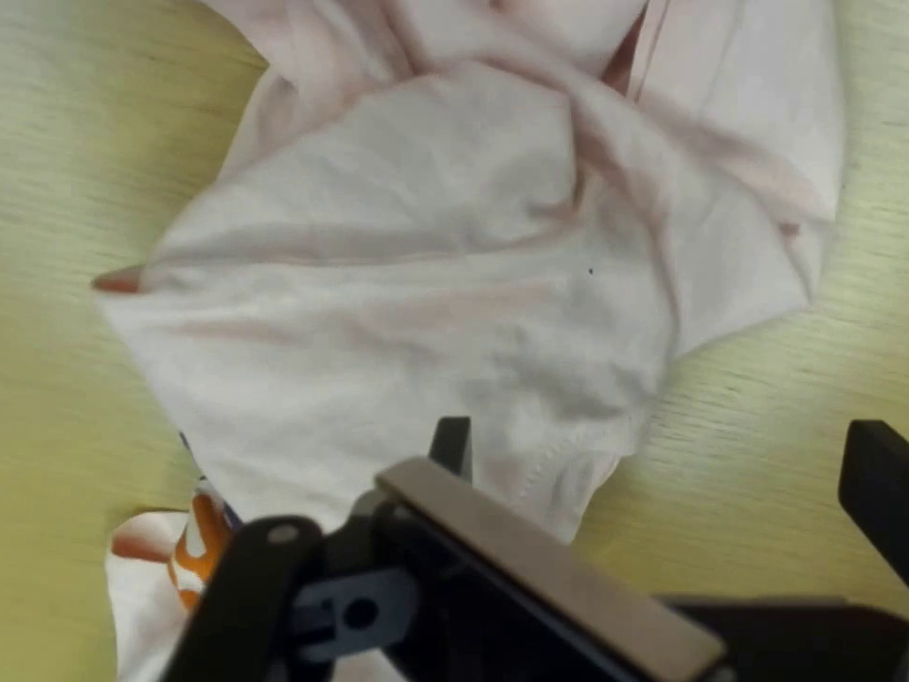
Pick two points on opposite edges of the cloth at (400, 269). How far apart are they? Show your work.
Actual span ≈ 21.5 cm
Opposite edges: (126, 269), (820, 269)
Span in the image = 820 − 126 = 694 px
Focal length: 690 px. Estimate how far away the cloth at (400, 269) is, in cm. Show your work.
Distance from the camera = focal length × actual span / span in the image = 690 × 21.5 / 694 = 21.4 cm
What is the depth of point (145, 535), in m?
0.28
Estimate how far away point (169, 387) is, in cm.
20.5
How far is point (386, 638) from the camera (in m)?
0.11
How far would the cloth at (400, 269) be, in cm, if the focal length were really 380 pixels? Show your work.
Distance from the camera = focal length × actual span / span in the image = 380 × 21.5 / 694 = 11.8 cm
